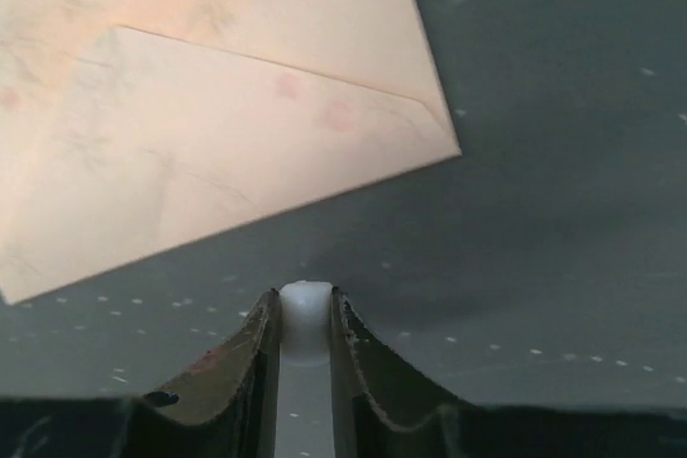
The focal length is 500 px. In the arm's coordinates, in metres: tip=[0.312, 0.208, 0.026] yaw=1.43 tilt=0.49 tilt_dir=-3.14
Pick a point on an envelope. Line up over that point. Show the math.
Envelope: pixel (136, 92)
Where the gripper would land: (307, 303)
Error right in the picture ≈ -0.050 m
Error up in the picture ≈ 0.060 m
Picture right, in the arm's axes = (cos(yaw), sin(yaw)) = (cos(1.43), sin(1.43)) = (0.140, 0.990)
Picture up, in the arm's axes = (-sin(yaw), cos(yaw)) = (-0.990, 0.140)
Move = error right × picture right + error up × picture up = -0.050 × (0.140, 0.990) + 0.060 × (-0.990, 0.140) = (-0.066, -0.041) m
Target = tip + move = (0.312, 0.208) + (-0.066, -0.041) = (0.246, 0.167) m
Length of the move = √((-0.066)² + (-0.041)²) = 0.078 m
Lined up before moving (within 0.02 m)? 0.078 ≥ 0.02, so no
